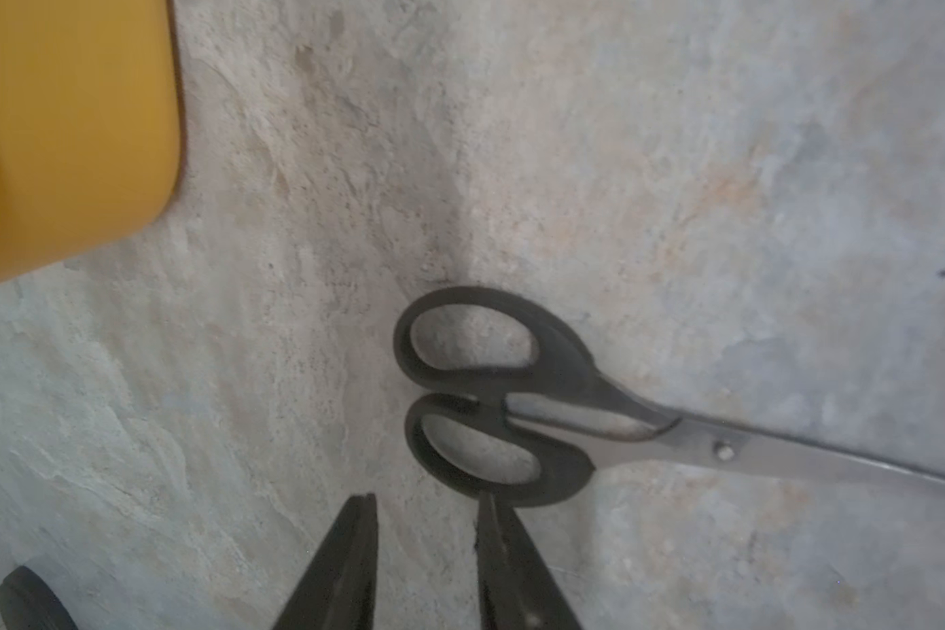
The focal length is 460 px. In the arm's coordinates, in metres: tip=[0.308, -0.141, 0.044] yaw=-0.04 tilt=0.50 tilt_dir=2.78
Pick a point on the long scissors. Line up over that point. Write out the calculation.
Long scissors: pixel (689, 438)
Spot straight below the gripper: (484, 421)
Offset right in the picture ≈ 0.047 m
Offset up in the picture ≈ 0.009 m, ignoring height (the point only appears below the landing spot because of the viewpoint)
Picture right, in the arm's axes = (cos(yaw), sin(yaw)) = (cos(-0.04), sin(-0.04)) = (0.999, -0.040)
Picture up, in the arm's axes = (-sin(yaw), cos(yaw)) = (0.040, 0.999)
Move = offset right × picture right + offset up × picture up = 0.047 × (0.999, -0.040) + 0.009 × (0.040, 0.999) = (0.047, 0.007) m
Target = tip + move = (0.308, -0.141) + (0.047, 0.007) = (0.355, -0.134) m
Distance to move = √(0.047² + 0.007²) = 0.048 m
Lined up before the move (within 0.02 m)? 0.048 ≥ 0.02, so no
